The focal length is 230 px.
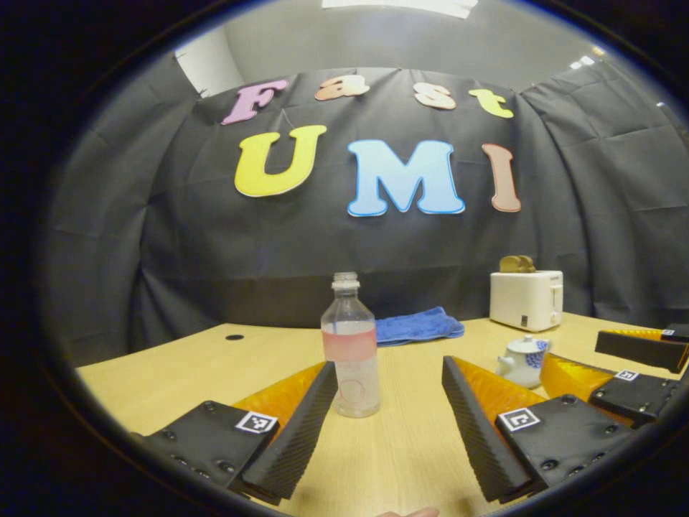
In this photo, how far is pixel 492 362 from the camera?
1.026ft

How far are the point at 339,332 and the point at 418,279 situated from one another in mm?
463

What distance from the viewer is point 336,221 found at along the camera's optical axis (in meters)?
0.684

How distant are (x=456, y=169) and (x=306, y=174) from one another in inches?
19.73

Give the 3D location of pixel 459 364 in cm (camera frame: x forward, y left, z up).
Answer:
(11.7, -7.0, -7.7)

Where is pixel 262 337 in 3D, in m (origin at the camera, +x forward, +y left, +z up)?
(0.613, 0.251, -0.257)

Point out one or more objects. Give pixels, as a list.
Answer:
- water bottle (352,345)

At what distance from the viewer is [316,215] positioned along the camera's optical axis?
0.696 metres

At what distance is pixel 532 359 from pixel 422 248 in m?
0.483

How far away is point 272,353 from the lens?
484 mm

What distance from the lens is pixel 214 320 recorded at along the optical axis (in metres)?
0.753

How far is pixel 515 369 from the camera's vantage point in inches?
8.23

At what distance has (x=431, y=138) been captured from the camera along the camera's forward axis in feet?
2.164

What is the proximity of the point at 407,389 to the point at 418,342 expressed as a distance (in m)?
0.223

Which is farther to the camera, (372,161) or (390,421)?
(372,161)

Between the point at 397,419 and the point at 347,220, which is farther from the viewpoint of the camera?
the point at 347,220

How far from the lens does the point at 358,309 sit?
25.1 cm

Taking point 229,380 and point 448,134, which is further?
point 448,134
